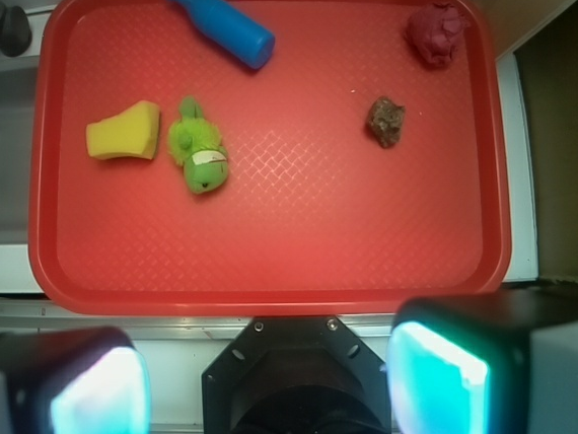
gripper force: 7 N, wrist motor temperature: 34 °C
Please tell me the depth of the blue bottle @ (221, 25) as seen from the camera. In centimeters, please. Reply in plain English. The blue bottle @ (221, 25) lies at roughly 28.1cm from the camera.
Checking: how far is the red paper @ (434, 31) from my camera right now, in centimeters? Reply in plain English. The red paper @ (434, 31) appears at a camera distance of 28.1cm.
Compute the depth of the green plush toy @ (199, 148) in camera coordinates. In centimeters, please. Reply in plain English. The distance from the camera to the green plush toy @ (199, 148) comes out to 26.1cm.
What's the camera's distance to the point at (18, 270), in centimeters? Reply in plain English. From the viewpoint of this photo, the point at (18, 270) is 27.4cm away.
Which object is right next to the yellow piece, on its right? the green plush toy
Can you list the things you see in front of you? red tray, blue bottle-shaped object, yellow block, green plush toy, brown lump, crumpled dark pink ball
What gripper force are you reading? 7 N
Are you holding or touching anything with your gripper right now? No, your gripper is open and empty.
